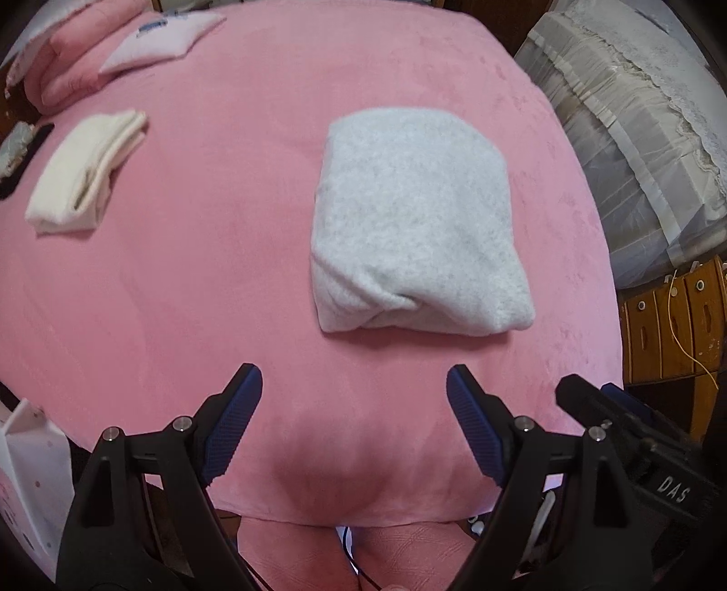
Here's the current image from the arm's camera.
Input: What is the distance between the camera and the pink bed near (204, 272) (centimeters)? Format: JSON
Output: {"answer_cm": 32.7}
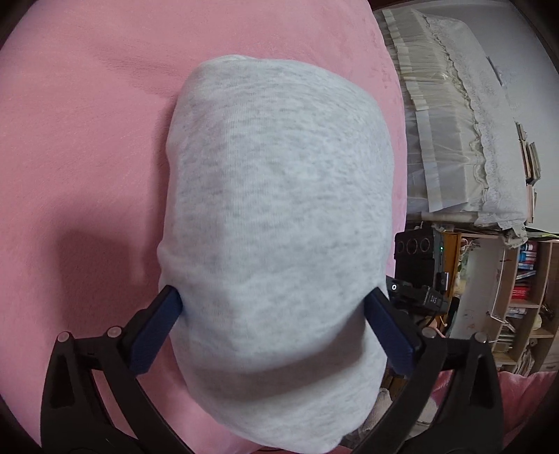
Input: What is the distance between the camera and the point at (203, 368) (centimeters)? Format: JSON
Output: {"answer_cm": 8.9}
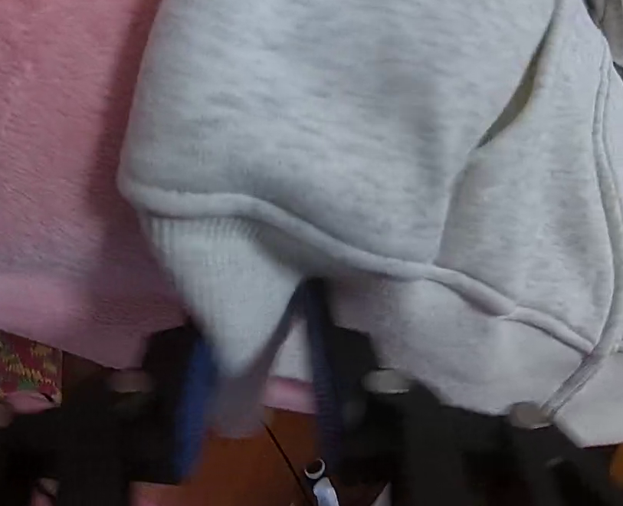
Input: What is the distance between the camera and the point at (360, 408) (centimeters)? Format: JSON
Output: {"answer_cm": 7.7}
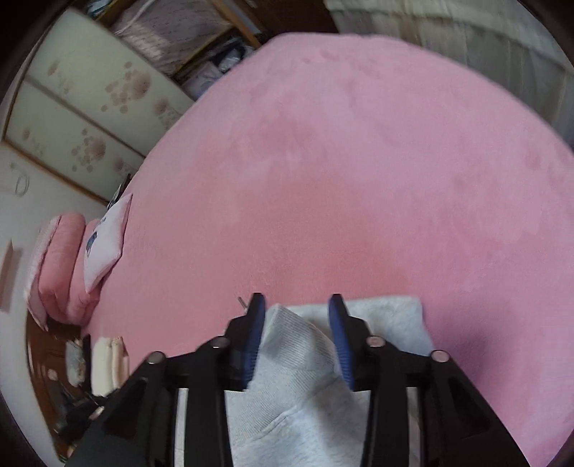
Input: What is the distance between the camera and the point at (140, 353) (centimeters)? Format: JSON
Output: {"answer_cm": 44.4}
